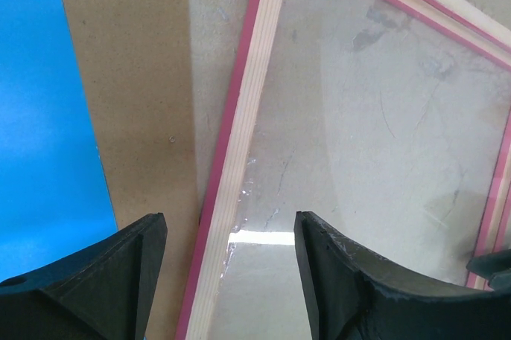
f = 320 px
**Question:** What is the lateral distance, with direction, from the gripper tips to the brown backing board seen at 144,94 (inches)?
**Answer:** Left: 2.0 inches.

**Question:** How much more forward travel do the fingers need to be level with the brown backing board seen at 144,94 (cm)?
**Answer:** 7.2 centimetres.

